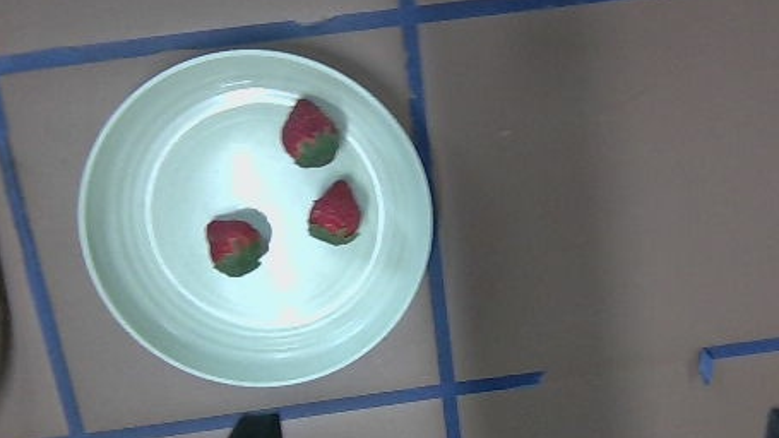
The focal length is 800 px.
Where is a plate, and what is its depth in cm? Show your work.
Position in the image: (190, 153)
Opposite edges: (79, 218), (432, 218)
Size in the image = 432 − 79 = 353 px
True size ≈ 19.8 cm
Depth = focal length × true size ÷ size in the image = 800 × 19.8 ÷ 353 = 44.9 cm
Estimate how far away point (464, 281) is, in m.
0.500
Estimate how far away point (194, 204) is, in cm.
46.9
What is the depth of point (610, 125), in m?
0.478
